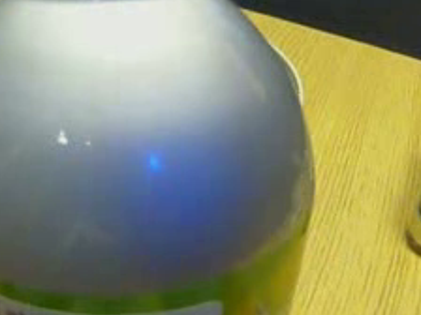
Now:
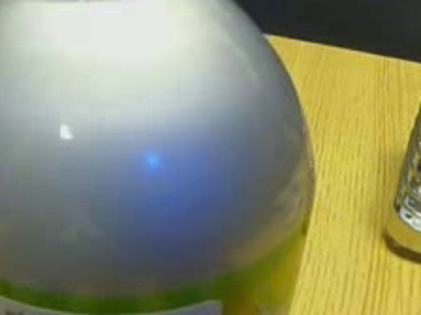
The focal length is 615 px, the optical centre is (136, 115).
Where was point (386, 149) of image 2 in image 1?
[418, 153]
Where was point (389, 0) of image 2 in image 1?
out of view
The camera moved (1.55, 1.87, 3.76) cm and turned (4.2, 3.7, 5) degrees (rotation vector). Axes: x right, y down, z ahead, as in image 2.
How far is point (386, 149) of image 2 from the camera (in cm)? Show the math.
In image 1: (418, 153)
Lens distortion: too large to triangulate
Estimated depth ≈ 33.4 cm
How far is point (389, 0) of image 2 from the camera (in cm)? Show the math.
In image 1: out of view, so can't triangulate
Estimated depth ≈ 57.1 cm
